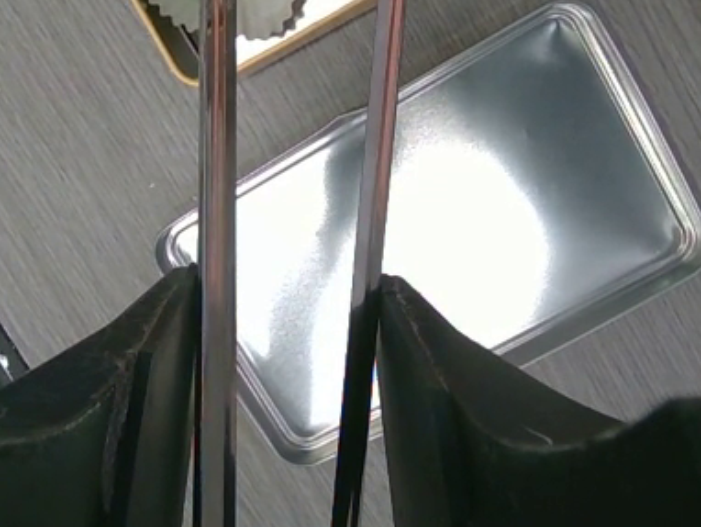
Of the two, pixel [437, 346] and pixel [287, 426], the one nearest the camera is pixel [437, 346].
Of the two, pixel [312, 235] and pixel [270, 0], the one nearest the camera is pixel [270, 0].
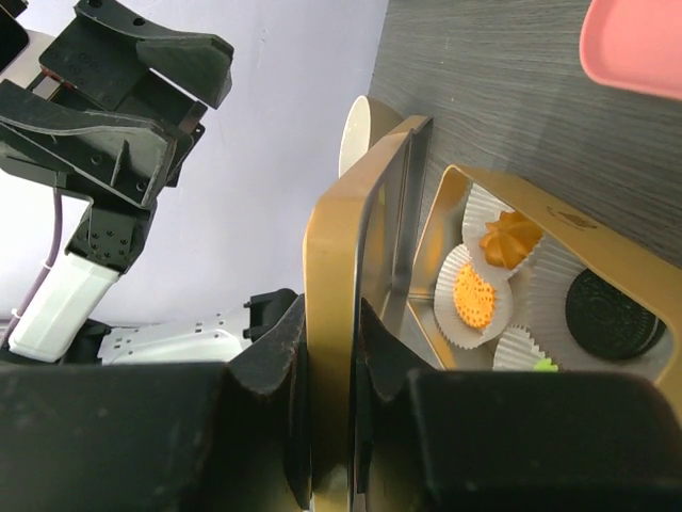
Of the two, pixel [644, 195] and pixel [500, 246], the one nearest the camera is pixel [644, 195].
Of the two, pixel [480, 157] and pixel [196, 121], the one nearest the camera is pixel [196, 121].
